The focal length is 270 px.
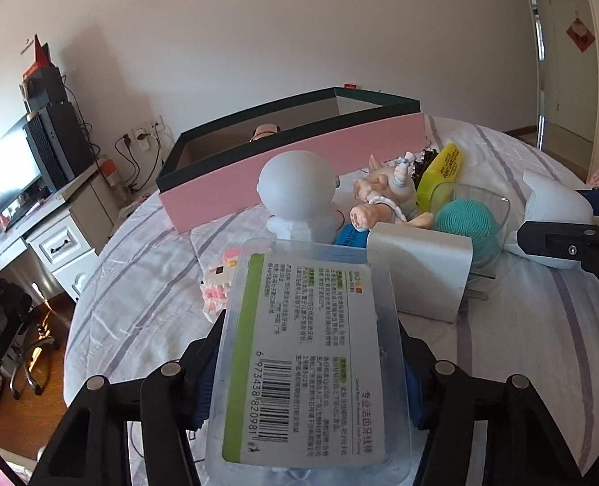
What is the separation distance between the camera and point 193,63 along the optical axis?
3.470 feet

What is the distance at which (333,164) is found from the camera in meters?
0.257

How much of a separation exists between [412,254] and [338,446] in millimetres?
83

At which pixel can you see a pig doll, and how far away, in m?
[383, 200], 0.154 m

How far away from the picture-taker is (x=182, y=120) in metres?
1.194

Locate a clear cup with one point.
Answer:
(467, 223)

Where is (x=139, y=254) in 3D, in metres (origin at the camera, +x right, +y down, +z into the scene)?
(-0.151, 0.011, 0.228)

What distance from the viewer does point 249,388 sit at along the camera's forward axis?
7.1 cm

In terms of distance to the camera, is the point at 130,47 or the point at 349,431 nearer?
the point at 349,431

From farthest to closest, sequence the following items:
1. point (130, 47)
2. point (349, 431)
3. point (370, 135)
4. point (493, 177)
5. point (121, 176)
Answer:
1. point (121, 176)
2. point (130, 47)
3. point (370, 135)
4. point (493, 177)
5. point (349, 431)

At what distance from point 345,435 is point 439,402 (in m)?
0.028

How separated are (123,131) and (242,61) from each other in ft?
2.284

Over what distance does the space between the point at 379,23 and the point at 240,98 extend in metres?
0.955

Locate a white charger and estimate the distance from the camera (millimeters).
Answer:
(423, 276), 112 millimeters

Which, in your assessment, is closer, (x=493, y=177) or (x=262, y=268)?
(x=262, y=268)

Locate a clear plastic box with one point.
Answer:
(311, 352)

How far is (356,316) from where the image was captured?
0.297 feet

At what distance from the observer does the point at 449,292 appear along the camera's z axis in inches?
4.33

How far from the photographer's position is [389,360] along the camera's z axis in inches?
3.20

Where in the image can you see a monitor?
(13, 174)

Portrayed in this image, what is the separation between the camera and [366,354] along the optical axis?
8.1 centimetres

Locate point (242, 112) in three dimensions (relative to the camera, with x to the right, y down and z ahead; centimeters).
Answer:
(-9.4, -21.5, 40.9)

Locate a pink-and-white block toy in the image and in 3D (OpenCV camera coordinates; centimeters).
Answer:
(218, 281), at (-4.4, 2.1, 14.4)
